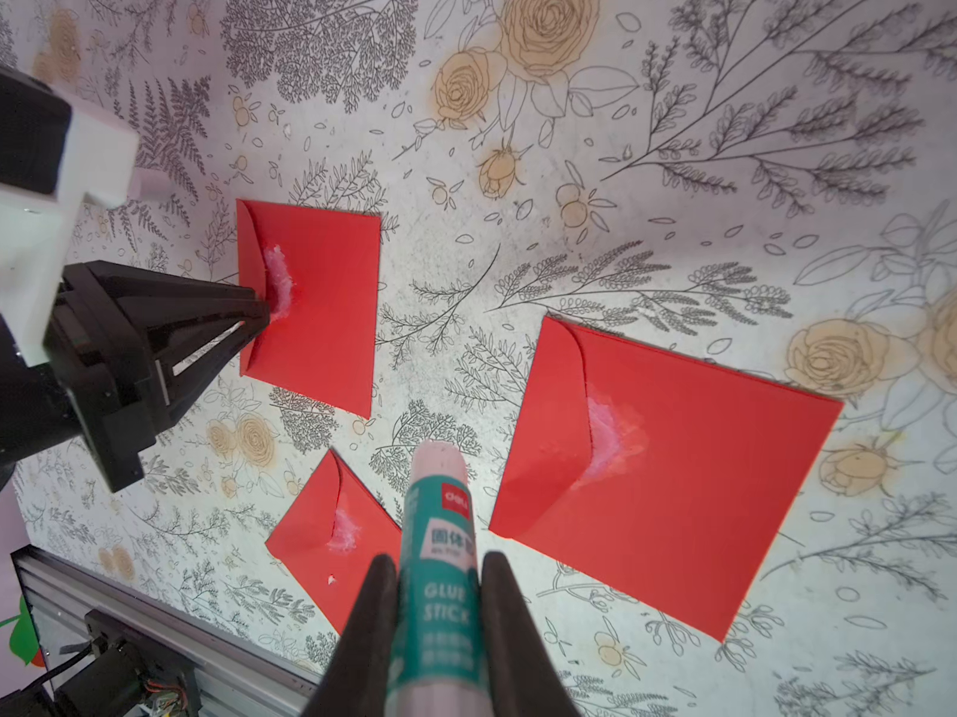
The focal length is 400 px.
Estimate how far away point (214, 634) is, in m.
0.369
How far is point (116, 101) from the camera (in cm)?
28.3
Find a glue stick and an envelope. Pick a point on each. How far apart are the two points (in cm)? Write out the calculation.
Glue stick: pixel (437, 676), depth ~ 6.3 cm
Envelope: pixel (664, 452), depth ~ 17.1 cm
Difference across the image ~ 9.8 cm
Depth difference = 17.1 - 6.3 = 10.8 cm
Total distance = sqrt(difference across the image**2 + depth difference**2) = sqrt(9.8**2 + 10.8**2) = 14.6 cm
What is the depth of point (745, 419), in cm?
15.6
